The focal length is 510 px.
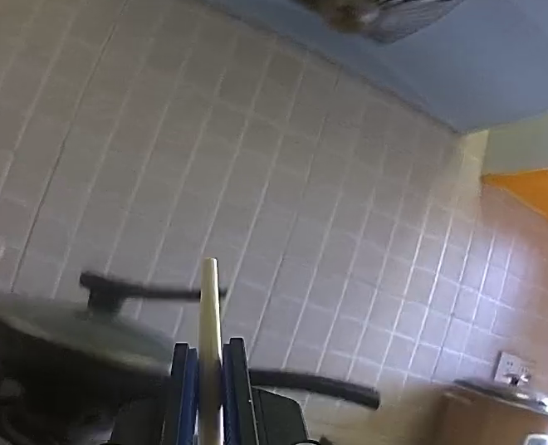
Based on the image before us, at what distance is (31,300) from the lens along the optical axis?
1.702 feet

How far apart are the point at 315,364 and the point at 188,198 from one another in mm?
407

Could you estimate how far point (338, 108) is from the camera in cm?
101.8

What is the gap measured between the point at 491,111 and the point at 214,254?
2.128ft

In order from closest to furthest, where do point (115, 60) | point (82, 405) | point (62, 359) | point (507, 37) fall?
point (62, 359)
point (82, 405)
point (507, 37)
point (115, 60)

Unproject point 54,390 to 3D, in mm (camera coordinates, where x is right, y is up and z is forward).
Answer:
(-222, -174, 470)

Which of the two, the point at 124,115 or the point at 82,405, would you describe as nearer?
the point at 82,405

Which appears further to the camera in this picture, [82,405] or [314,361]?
[314,361]

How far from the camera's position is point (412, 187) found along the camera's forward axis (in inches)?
42.50

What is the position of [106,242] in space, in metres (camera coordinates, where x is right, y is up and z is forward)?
(-0.283, -0.034, 0.837)

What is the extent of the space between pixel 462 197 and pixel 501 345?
393 millimetres

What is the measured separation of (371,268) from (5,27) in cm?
84.6

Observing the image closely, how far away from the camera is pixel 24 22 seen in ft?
2.585

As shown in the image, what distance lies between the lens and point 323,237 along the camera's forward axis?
993 millimetres

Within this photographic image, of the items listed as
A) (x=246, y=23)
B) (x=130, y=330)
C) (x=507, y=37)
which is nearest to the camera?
(x=130, y=330)

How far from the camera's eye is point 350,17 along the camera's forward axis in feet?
2.605

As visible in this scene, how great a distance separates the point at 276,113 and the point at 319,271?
0.315m

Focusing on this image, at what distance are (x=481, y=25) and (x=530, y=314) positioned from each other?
79.7 centimetres

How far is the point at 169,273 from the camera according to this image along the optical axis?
87.6 cm

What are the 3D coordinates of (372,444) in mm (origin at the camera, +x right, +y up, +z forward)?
(223, -476, 1023)

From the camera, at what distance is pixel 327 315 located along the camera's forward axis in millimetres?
990

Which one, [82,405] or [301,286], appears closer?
[82,405]

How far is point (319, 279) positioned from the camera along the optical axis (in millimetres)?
986
